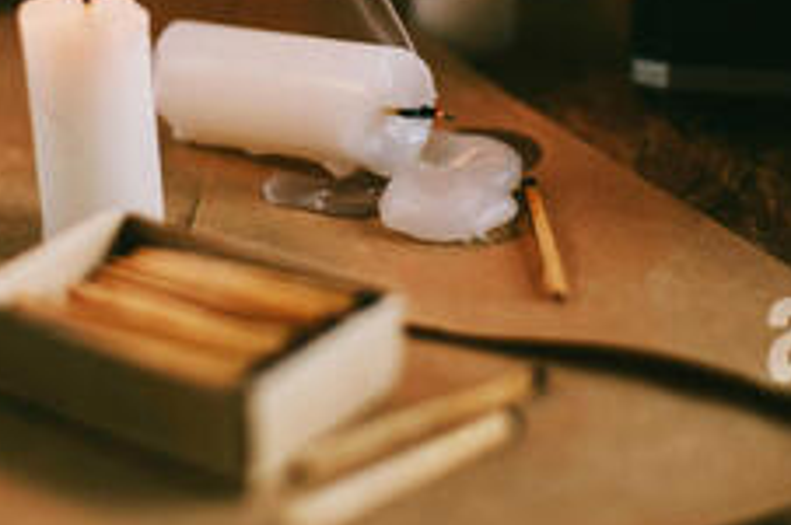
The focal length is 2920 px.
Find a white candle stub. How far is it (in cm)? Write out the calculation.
Pixel: (295, 96)
Endpoints: (159, 71), (428, 120)
Size in pixels = sqrt((428 - 159)^2 + (120 - 71)^2) = 273 px
Actual size: about 4.1 cm
Distance from the camera = focal length * actual size / size in pixels = 2920 * 4.1 / 273 = 43.9 cm
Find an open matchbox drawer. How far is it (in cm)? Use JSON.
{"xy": [162, 397], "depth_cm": 37.6}
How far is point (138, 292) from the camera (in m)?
0.394
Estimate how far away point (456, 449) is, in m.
0.384
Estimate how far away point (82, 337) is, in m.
0.380
